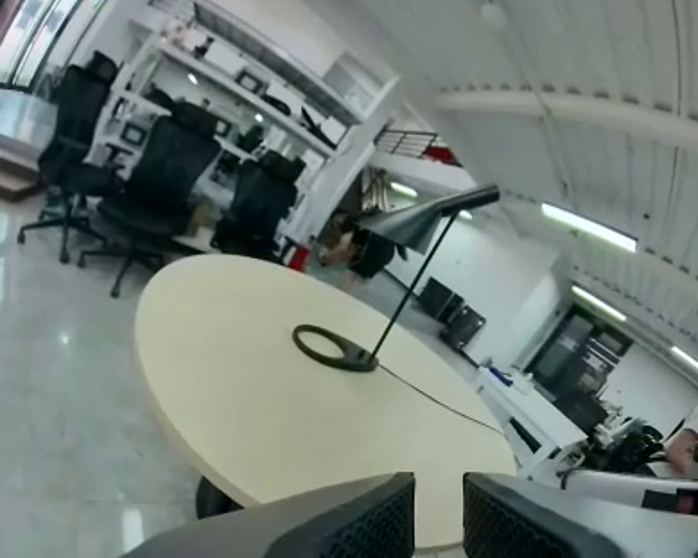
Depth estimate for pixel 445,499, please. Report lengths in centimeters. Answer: Roughly 29.8 centimeters.
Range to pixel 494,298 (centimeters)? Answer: It's roughly 461.3 centimeters from the lens.
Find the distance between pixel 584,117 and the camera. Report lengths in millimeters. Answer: Depth: 1458 millimeters.
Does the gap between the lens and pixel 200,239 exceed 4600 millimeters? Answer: no
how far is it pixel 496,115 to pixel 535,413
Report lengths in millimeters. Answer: Just about 3055 millimeters.
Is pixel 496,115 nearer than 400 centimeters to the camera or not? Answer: yes
